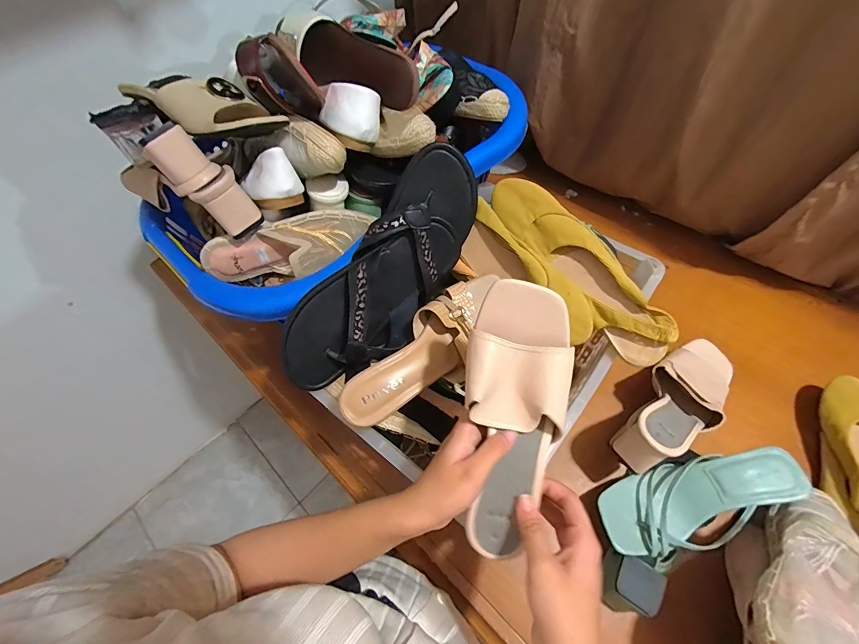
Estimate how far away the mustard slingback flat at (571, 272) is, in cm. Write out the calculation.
Edges: (495, 183), (654, 363)
Actual size ≈ 30.1 cm
Size in the image = √((654 − 495)² + (363 − 183)²) = 240 px
Focal length ≈ 380 px
Distance = focal length × actual size ÷ size in the image = 380 × 30.1 ÷ 240 = 47.7 cm
